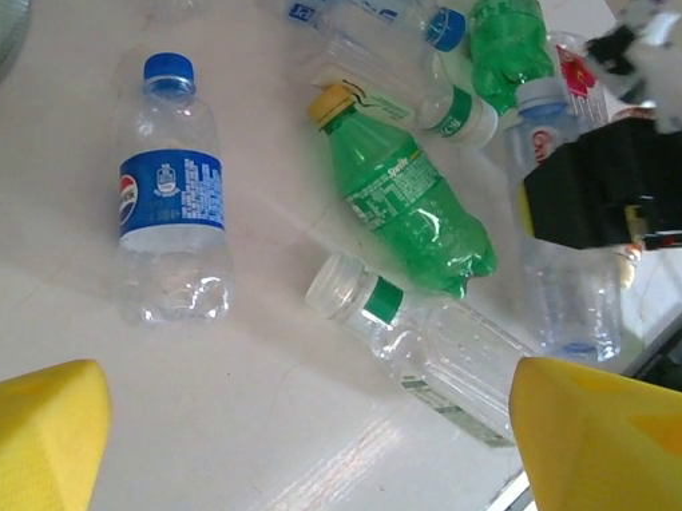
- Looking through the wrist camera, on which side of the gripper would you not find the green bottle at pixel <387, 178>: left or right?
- left
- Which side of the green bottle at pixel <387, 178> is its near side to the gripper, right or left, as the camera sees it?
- left
